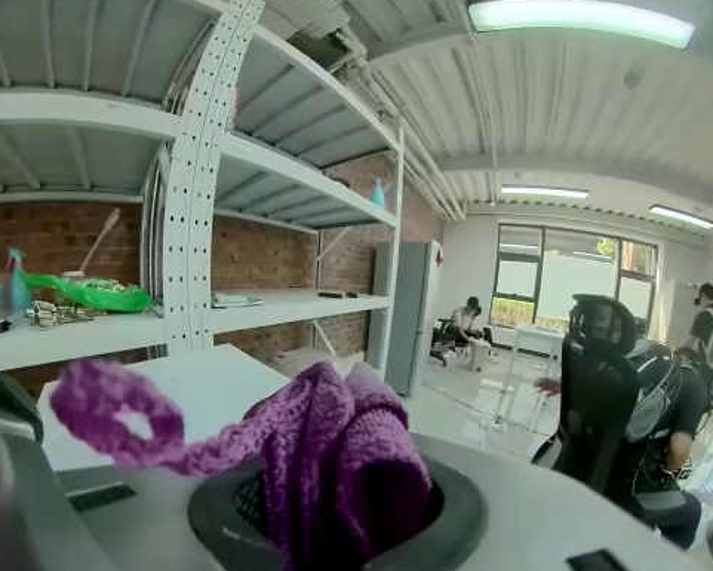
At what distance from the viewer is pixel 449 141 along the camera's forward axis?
249.5 cm

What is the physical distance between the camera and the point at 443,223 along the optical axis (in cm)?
466.9

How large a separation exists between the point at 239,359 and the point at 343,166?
189.1 centimetres

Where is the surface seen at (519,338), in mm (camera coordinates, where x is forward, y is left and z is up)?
(2306, -1960, -583)

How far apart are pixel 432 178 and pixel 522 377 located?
2.910 m

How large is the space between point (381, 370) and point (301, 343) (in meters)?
0.665

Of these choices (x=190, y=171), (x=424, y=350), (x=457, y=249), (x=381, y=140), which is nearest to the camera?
(x=190, y=171)

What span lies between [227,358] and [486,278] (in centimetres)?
483.6

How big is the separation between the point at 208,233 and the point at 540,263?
518.5 centimetres

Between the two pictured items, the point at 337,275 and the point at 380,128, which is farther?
the point at 337,275

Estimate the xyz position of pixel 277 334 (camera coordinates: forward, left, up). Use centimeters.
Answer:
(139.9, 52.3, -32.0)

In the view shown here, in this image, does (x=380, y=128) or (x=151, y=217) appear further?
(x=380, y=128)

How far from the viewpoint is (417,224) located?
339.0 cm

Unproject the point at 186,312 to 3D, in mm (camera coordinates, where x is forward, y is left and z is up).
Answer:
(393, 358, -47)

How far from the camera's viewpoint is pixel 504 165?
245.5 cm

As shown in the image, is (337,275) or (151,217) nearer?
(151,217)

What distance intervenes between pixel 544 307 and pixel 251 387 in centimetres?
520.8

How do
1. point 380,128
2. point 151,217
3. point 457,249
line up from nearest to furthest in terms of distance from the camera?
point 151,217, point 380,128, point 457,249

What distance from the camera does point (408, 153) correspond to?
2.258 meters

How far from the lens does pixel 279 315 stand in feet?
1.990

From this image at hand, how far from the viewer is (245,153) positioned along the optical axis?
1.575 feet

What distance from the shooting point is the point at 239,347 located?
116.3 centimetres

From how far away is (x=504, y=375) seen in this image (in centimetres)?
268.4
